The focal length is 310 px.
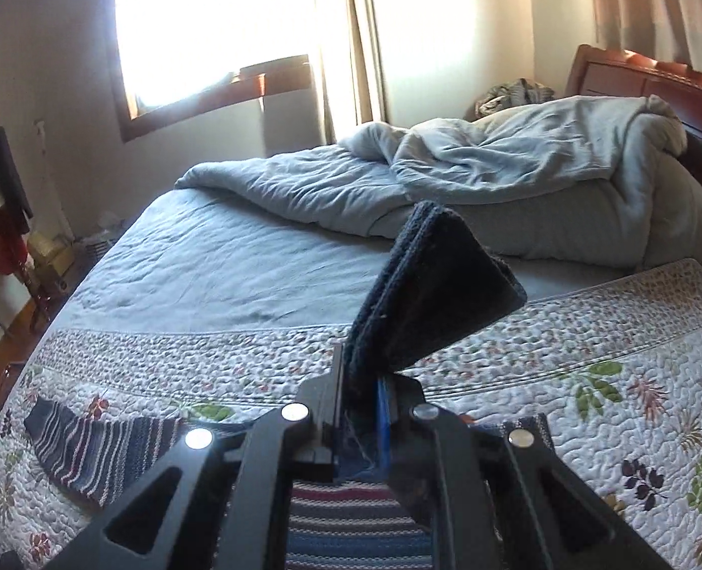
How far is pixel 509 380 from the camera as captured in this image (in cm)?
36.6

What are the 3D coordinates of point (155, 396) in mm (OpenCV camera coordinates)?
(-334, 192, 427)

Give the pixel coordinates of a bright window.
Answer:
(217,17)

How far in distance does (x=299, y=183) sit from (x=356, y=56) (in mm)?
922

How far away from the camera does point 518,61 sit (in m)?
1.288

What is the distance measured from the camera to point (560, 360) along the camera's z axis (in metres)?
0.364

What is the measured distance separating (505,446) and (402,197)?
652mm

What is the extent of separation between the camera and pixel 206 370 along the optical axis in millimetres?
477

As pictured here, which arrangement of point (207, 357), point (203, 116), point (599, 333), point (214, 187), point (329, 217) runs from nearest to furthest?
point (599, 333) < point (207, 357) < point (329, 217) < point (214, 187) < point (203, 116)

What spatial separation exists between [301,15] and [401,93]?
0.769 metres

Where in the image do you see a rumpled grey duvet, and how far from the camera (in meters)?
(509, 179), 0.528 meters

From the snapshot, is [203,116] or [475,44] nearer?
[475,44]

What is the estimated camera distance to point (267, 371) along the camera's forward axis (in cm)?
46.0

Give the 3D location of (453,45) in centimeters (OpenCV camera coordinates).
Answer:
(55.1, -131.5, 124.9)

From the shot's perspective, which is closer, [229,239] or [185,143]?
[229,239]

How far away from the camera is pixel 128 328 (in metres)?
0.576

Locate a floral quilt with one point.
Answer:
(634, 400)

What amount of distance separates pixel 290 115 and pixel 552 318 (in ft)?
5.437

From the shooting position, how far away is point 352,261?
67.6 centimetres

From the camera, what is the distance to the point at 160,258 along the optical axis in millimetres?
807
